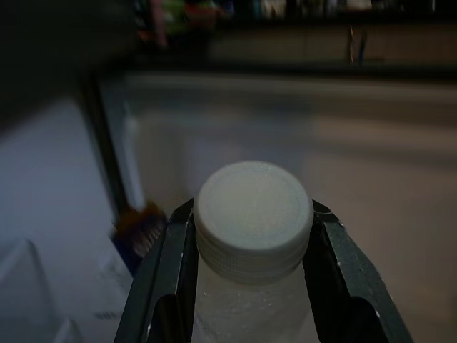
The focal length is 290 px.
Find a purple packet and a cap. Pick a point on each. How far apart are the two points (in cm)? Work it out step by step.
Purple packet: pixel (139, 231), depth ≈ 19.9 cm
Cap: pixel (254, 215), depth ≈ 8.1 cm
Offset across the image ≈ 7.5 cm
Depth offset = 19.9 − 8.1 = 11.8 cm
Total distance = √(offset across the image² + depth offset²) = √(7.5² + 11.8²) = 14.0 cm
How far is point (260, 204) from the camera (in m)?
0.083
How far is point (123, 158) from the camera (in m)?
0.232
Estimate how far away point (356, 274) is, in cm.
6.8
